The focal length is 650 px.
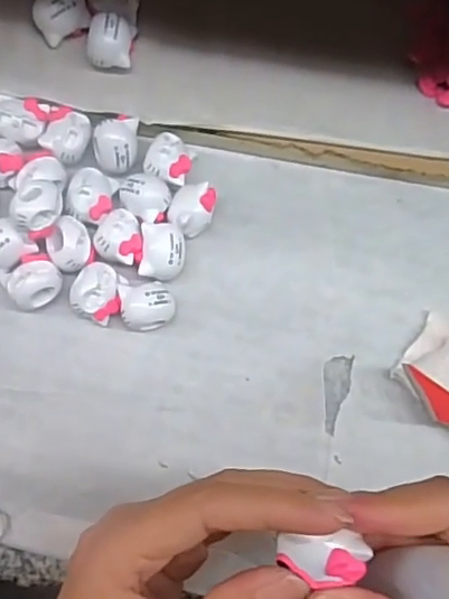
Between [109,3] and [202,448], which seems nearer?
[202,448]

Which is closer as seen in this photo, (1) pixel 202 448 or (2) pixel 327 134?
(1) pixel 202 448

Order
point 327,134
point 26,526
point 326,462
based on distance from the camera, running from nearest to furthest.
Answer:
point 26,526
point 326,462
point 327,134

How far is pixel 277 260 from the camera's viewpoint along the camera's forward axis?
0.327 m

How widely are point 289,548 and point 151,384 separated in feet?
0.420

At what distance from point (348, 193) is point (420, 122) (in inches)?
1.97

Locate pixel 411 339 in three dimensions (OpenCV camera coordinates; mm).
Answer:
(91, 21, 327)

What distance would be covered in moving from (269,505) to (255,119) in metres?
0.213

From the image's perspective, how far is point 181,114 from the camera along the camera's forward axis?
328 millimetres

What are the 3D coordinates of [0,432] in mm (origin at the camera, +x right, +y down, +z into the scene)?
(-102, 61, 281)

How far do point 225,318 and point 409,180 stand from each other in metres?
0.119

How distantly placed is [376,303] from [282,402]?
7.1cm

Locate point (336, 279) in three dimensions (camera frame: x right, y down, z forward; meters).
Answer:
(0.055, -0.009, 0.330)

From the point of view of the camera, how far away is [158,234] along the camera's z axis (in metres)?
0.301

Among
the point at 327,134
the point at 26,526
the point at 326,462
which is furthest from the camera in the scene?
the point at 327,134

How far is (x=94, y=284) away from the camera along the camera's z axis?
289 millimetres

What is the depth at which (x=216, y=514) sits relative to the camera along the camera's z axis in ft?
0.596

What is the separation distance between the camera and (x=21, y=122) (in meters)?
0.312

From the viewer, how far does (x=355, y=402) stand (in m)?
0.314

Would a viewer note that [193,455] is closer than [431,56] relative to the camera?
Yes

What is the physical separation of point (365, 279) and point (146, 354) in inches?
4.60

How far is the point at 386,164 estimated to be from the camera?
33.7 centimetres

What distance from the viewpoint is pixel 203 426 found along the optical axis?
29.7cm
